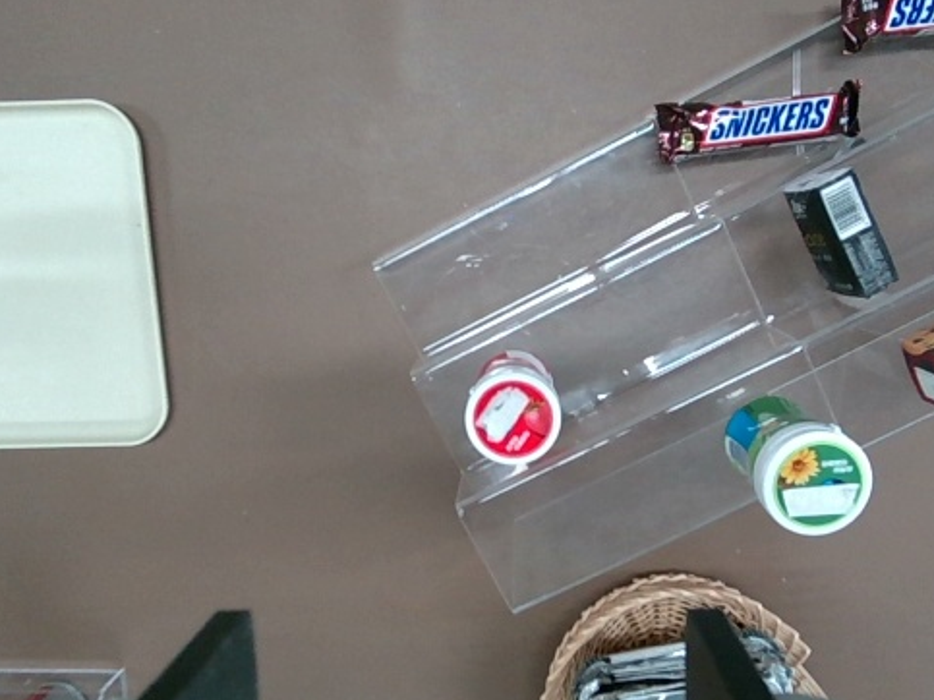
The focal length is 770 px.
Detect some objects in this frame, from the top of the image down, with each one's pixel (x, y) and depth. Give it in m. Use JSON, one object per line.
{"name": "Snickers bar", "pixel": [687, 128], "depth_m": 0.502}
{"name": "small black box", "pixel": [838, 227], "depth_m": 0.425}
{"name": "white round container", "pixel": [513, 414], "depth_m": 0.406}
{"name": "white round container", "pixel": [813, 478], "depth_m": 0.352}

